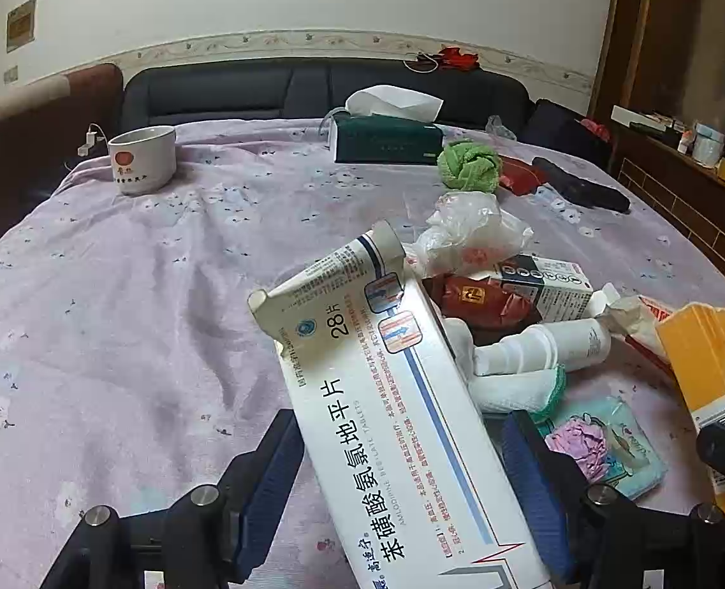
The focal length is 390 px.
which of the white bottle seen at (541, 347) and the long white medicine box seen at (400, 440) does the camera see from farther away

the white bottle

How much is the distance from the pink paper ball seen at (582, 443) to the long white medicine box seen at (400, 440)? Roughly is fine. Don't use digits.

eighty-one millimetres

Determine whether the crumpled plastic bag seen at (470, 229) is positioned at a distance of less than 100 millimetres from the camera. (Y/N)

N

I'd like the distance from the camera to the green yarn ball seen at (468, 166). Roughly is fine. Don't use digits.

four hundred six millimetres

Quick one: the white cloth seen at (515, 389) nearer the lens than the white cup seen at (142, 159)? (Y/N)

Y

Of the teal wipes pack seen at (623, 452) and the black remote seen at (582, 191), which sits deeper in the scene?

the black remote

